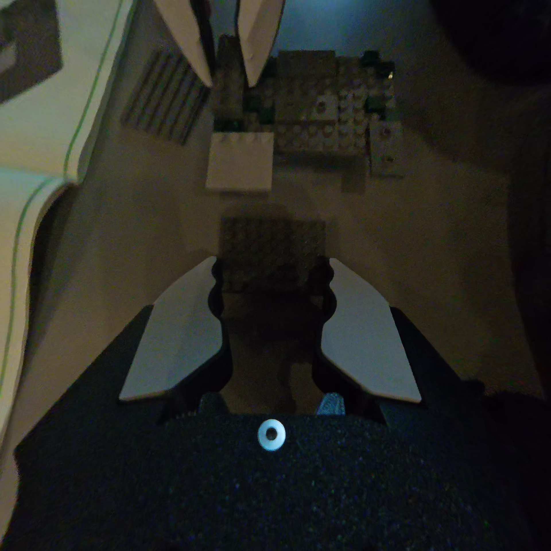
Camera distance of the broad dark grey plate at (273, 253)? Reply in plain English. The camera is separated from the broad dark grey plate at (273, 253) by 5.6 inches.
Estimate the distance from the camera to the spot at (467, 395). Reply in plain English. The distance from the camera to the spot at (467, 395) comes out to 2.4 inches.
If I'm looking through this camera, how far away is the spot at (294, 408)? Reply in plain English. The camera sees the spot at (294, 408) at a depth of 5.5 inches.
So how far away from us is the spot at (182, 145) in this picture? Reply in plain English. The spot at (182, 145) is at a depth of 6.4 inches.
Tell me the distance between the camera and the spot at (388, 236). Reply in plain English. From the viewpoint of this photo, the spot at (388, 236) is 6.0 inches away.
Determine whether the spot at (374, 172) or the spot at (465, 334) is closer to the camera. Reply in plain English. Between the spot at (374, 172) and the spot at (465, 334), the one closer to the camera is the spot at (374, 172).
